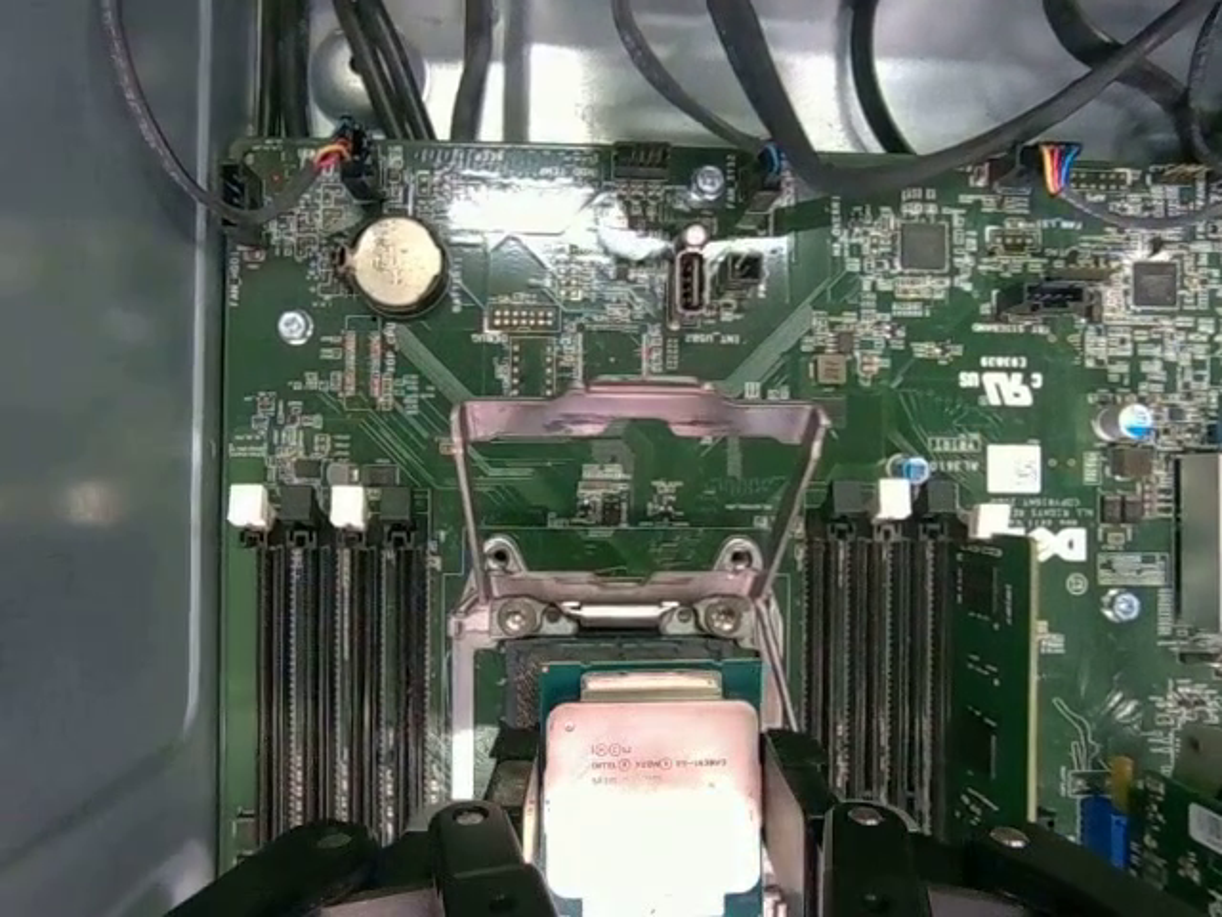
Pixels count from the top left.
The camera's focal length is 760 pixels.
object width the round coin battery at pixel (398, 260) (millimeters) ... 24
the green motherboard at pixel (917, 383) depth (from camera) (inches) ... 7.1
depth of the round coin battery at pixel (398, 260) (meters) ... 0.169
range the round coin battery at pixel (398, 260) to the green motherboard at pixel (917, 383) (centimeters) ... 12.4
